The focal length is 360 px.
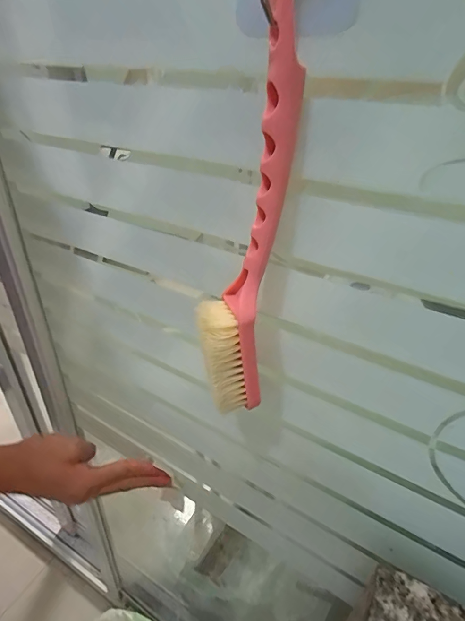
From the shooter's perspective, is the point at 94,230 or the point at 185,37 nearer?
the point at 185,37

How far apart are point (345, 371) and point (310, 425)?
2.33 inches

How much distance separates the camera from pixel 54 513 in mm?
952

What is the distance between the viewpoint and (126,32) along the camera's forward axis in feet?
0.641

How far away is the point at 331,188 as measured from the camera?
17.4 cm

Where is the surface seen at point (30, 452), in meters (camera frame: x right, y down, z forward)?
(-0.196, 0.137, 0.353)

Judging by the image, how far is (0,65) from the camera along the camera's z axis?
0.254 m

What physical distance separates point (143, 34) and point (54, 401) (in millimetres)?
415

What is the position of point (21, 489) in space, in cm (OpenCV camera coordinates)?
(-20.3, 17.2, 35.0)

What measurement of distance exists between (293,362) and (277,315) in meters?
0.034

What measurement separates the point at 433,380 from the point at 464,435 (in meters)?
0.039

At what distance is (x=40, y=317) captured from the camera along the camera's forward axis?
15.40 inches

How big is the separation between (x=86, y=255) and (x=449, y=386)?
0.904 ft

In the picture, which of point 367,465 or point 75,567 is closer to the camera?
point 367,465

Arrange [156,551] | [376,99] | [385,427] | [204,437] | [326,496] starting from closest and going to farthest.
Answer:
[376,99]
[385,427]
[326,496]
[204,437]
[156,551]

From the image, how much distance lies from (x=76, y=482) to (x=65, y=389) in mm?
121

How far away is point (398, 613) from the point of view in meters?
0.193

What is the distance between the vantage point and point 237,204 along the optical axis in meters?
0.206

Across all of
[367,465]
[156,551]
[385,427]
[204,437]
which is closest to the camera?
[385,427]

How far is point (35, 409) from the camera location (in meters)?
0.674

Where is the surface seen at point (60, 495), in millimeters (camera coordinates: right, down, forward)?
(-170, 184, 362)

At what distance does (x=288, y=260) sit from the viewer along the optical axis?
203 mm

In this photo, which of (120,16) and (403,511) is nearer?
(120,16)
